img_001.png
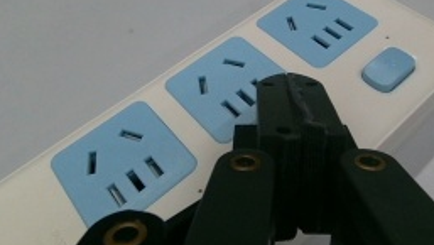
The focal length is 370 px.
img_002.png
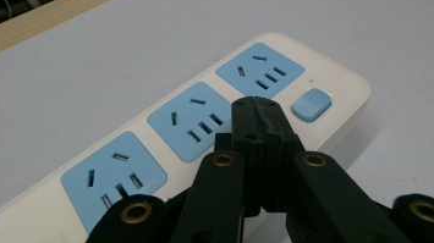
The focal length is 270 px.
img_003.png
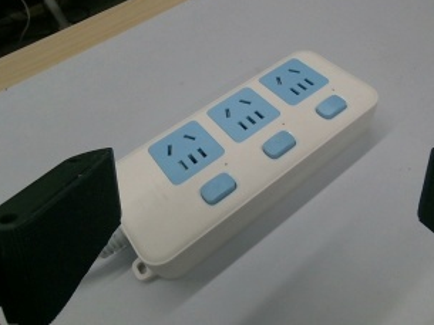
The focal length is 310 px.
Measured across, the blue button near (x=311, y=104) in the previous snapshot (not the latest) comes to 0.5 inches.
